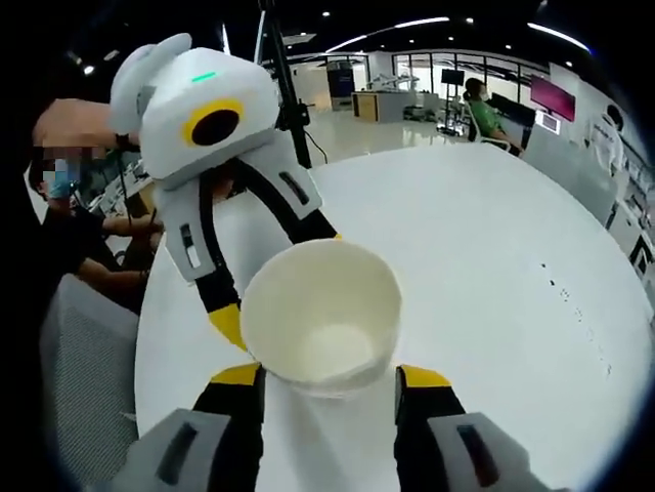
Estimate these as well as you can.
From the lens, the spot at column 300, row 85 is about 429 centimeters away.
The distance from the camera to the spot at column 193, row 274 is 12 centimeters.
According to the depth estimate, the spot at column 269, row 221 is 36 centimeters from the camera.
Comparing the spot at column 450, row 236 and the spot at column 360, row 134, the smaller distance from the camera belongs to the spot at column 450, row 236.
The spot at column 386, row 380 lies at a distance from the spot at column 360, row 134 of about 396 centimeters.
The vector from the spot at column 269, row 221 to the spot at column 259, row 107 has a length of 29 centimeters.
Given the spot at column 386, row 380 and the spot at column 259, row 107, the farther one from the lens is the spot at column 386, row 380.
